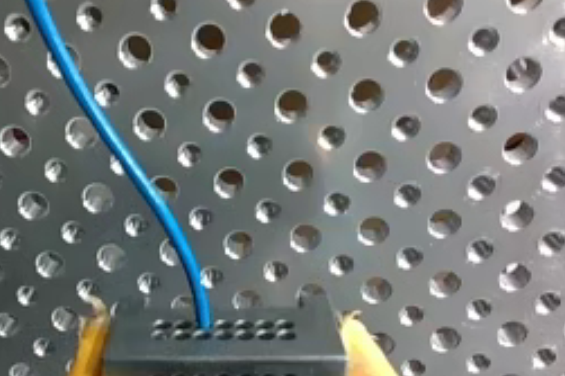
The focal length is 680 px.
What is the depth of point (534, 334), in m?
0.213
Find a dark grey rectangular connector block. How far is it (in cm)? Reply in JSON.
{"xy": [253, 365], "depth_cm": 12.2}
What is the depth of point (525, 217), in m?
0.198
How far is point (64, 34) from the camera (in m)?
0.182
